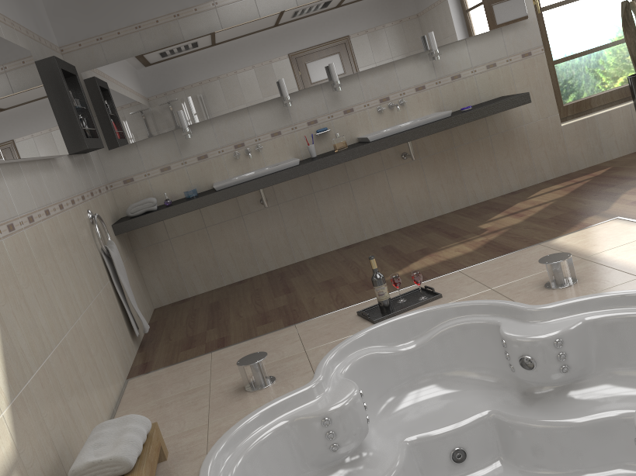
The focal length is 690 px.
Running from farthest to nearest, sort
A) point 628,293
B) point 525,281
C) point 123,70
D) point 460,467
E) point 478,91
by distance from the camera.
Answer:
point 478,91
point 123,70
point 525,281
point 460,467
point 628,293

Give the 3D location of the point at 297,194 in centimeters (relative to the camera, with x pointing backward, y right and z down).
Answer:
(-554, -17, -35)

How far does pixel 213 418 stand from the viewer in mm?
2941

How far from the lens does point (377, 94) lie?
5.52 m

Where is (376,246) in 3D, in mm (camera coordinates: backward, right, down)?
(-5297, 445, 69)

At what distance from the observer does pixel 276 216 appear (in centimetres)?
554

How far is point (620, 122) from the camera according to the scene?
5.83 m

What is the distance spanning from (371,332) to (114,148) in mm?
2802

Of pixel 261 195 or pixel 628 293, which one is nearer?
pixel 628 293

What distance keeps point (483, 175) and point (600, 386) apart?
2994mm

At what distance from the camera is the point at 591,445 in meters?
2.85

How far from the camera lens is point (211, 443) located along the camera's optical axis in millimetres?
2703

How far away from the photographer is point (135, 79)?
203 inches

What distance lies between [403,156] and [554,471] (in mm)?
3164

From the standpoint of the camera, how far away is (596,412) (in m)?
2.87

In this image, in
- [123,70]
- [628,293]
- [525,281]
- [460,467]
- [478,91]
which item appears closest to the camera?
[628,293]

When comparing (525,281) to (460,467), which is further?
(525,281)

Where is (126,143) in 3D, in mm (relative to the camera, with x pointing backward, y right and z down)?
(-5221, -1457, -725)

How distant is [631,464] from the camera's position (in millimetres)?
2821

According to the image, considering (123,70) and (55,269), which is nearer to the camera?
(55,269)

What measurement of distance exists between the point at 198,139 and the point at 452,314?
2775 mm

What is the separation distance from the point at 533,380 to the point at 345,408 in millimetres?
831

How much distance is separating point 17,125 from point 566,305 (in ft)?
8.40
